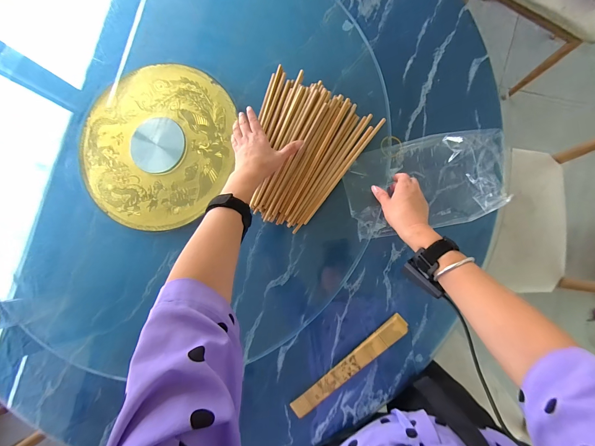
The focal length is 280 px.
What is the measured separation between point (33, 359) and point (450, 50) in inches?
45.03

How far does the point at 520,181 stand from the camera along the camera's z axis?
80.6 cm

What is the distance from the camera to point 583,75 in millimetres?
1239

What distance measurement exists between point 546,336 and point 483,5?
5.019 feet

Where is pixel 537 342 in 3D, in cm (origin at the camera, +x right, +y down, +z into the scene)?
(24.8, 12.3, 28.6)

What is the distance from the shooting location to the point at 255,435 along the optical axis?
54.8cm

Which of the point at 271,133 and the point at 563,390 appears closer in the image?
the point at 563,390

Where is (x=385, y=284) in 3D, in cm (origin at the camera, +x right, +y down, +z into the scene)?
(17.5, 12.3, 54.9)

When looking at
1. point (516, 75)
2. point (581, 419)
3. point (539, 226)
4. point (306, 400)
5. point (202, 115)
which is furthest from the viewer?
point (516, 75)

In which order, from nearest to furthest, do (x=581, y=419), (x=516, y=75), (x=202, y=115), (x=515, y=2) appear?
(x=581, y=419), (x=202, y=115), (x=515, y=2), (x=516, y=75)

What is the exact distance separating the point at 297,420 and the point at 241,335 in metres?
0.195

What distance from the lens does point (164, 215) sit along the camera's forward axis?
582 mm

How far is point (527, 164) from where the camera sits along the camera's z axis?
0.806 m

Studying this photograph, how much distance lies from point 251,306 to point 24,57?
66.94 inches

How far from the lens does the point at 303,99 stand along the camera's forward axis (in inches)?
21.25

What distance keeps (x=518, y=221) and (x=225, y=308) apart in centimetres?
88.4

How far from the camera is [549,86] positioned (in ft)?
4.293

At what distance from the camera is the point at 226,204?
37.1cm

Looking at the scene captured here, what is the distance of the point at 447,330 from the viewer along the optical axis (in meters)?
0.519

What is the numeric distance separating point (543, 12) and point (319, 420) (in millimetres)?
1326

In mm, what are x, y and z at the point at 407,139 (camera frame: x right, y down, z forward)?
(225, -170, 566)

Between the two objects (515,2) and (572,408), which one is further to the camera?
(515,2)

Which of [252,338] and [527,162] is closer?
[252,338]
